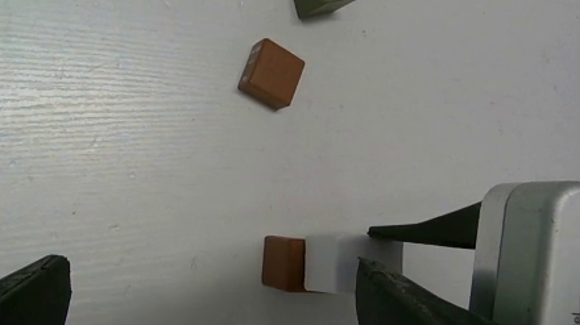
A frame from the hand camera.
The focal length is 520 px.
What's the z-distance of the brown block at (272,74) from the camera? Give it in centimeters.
29.5 centimeters.
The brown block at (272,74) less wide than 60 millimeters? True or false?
True.
